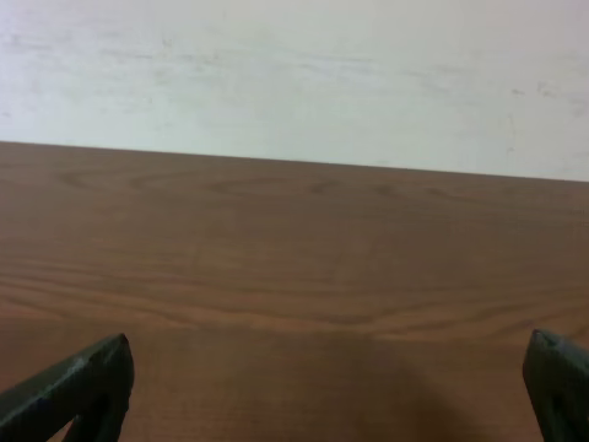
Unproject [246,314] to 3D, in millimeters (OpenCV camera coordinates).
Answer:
(-40, 79, 339)

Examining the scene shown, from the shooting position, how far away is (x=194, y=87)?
580 mm

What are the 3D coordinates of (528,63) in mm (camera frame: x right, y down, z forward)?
(323, -218, 522)

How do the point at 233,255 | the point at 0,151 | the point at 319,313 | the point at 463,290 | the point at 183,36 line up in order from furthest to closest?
the point at 0,151 > the point at 183,36 > the point at 233,255 > the point at 463,290 > the point at 319,313

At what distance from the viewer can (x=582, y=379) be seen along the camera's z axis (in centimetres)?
7.1

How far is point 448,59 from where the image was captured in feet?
1.740

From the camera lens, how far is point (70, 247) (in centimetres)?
41.2

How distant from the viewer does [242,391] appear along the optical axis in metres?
0.277

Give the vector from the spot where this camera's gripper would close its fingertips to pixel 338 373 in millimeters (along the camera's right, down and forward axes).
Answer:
(25, 78, 196)

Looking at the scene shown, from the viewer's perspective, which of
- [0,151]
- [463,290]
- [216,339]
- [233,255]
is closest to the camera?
[216,339]

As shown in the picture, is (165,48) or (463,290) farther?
(165,48)

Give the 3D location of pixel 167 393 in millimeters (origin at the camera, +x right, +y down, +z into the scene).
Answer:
(-85, 116, 275)

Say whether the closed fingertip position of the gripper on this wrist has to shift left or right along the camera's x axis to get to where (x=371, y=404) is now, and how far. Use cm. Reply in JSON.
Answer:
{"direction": "right", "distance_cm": 4.6}

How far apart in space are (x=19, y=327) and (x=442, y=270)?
372 mm

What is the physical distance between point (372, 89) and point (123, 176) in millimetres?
364

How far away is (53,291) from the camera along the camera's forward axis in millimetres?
357

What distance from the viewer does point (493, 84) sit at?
1.771 feet

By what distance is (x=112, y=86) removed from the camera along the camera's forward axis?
0.590 metres

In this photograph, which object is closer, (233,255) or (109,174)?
(233,255)

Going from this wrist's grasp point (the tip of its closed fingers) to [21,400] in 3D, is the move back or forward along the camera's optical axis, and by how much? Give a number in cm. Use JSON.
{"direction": "back", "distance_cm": 2.8}

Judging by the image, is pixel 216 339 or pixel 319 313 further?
pixel 319 313

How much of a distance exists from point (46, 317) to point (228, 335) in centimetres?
14.8

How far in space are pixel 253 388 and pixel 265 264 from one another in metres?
0.140

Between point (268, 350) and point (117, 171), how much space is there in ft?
1.244

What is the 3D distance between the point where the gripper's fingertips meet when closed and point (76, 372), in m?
0.051

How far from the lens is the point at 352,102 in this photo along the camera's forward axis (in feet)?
1.872

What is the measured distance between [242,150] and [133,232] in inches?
9.35
